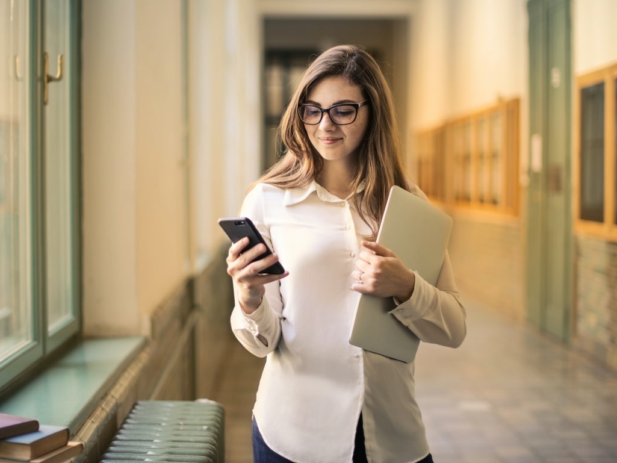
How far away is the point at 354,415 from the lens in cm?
165

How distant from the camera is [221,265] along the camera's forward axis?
22.6 ft

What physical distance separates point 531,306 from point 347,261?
6604 mm

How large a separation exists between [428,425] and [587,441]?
95 cm

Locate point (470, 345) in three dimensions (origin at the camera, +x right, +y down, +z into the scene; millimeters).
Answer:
(1626, 1143, 6917)

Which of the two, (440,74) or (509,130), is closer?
(509,130)

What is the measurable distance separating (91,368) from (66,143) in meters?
0.86

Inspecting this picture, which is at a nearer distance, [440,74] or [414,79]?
[440,74]

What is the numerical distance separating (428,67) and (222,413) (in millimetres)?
12134

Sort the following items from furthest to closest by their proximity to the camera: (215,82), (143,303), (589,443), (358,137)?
1. (215,82)
2. (589,443)
3. (143,303)
4. (358,137)

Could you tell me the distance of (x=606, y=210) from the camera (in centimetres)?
587

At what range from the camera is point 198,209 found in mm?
6436

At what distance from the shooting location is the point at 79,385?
82.7 inches

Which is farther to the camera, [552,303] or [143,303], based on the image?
[552,303]

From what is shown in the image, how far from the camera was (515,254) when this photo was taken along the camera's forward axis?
845 centimetres

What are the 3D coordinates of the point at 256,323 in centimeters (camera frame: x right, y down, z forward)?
(-13, 22, 165)

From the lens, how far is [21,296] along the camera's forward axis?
220cm

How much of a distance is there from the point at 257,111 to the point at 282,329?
14.6m

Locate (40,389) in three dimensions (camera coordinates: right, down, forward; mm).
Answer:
(-815, 478, 2064)

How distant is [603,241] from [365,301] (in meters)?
5.01

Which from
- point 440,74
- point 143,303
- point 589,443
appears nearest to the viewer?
point 143,303

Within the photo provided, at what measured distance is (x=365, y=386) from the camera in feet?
5.50

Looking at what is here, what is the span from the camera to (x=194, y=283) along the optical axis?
4435 mm
